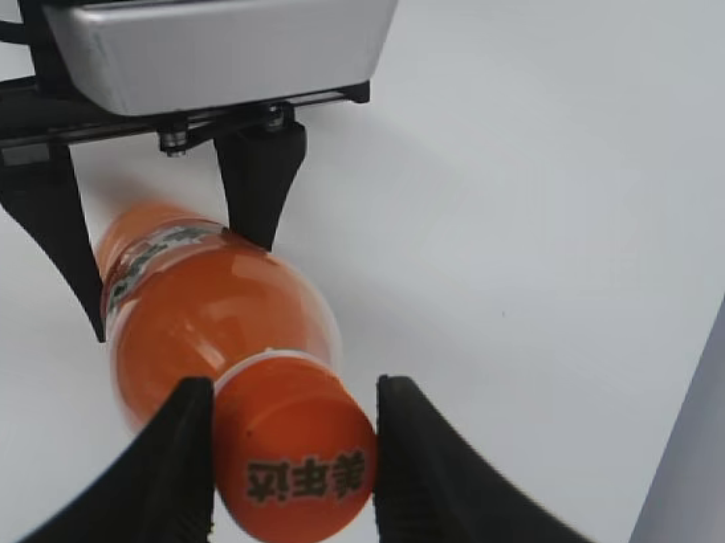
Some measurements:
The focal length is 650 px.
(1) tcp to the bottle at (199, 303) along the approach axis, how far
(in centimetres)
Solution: ~4.1 cm
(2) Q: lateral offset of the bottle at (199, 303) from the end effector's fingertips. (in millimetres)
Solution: left 23 mm
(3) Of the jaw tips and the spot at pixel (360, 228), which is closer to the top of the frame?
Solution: the spot at pixel (360, 228)
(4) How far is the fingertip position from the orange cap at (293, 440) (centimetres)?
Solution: ~1.1 cm
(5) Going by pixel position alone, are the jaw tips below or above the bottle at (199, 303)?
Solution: below
